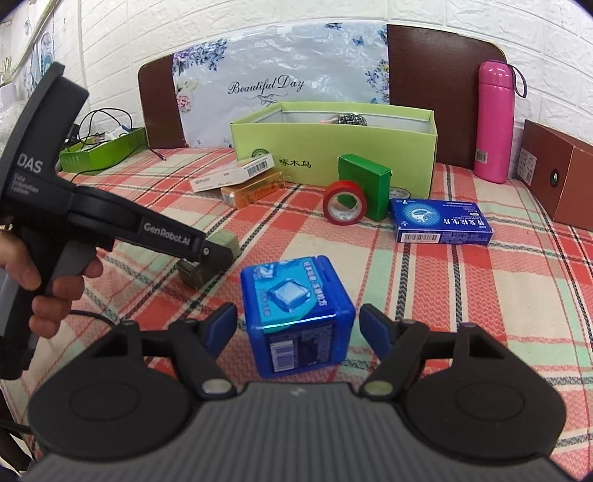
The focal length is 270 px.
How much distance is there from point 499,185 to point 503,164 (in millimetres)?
39

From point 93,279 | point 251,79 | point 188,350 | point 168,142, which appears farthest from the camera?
point 168,142

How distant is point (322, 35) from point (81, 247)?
487 mm

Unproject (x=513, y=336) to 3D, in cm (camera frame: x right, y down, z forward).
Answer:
(17.0, 7.5, 15.7)

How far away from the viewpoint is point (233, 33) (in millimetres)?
459

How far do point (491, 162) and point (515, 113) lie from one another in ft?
0.456

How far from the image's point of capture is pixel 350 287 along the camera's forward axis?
0.223m

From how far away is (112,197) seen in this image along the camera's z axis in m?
0.109

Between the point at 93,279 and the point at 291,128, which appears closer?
the point at 93,279

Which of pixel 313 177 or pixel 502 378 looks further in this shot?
pixel 313 177

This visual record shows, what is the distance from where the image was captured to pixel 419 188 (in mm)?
311

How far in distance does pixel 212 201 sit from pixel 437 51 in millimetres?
439

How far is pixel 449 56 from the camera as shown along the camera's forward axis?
331 millimetres

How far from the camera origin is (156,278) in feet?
0.787

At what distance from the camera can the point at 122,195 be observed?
1.396ft

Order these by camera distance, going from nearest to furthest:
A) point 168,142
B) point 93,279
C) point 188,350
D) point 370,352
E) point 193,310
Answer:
point 188,350
point 370,352
point 193,310
point 93,279
point 168,142

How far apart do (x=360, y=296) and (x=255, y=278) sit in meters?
0.104

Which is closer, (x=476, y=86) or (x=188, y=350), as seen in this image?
(x=188, y=350)

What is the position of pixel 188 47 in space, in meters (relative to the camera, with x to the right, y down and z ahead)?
(-0.262, -0.463, 0.505)

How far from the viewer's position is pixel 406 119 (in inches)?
15.76

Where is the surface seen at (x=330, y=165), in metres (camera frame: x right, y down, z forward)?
(0.043, -0.096, 0.346)

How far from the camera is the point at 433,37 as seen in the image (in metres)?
0.323

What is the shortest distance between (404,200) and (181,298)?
0.817ft
